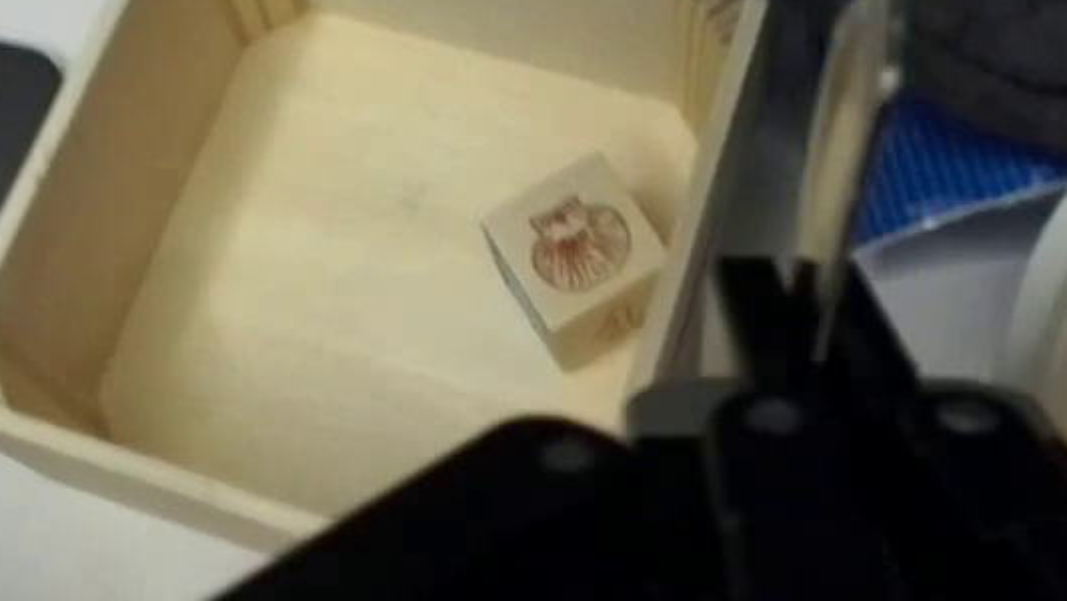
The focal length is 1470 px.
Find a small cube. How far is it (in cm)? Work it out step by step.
Pixel: (573, 241)
Opposite edges: (516, 300), (647, 221)
Size in the image = √((647 - 516)² + (300 - 221)²) = 153 px
Physical size ≈ 3.1 cm
Distance from the camera = focal length × physical size / size in the image = 1470 × 3.1 / 153 = 29.8 cm
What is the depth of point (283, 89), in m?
0.358
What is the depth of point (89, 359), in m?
0.325
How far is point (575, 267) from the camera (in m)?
0.300
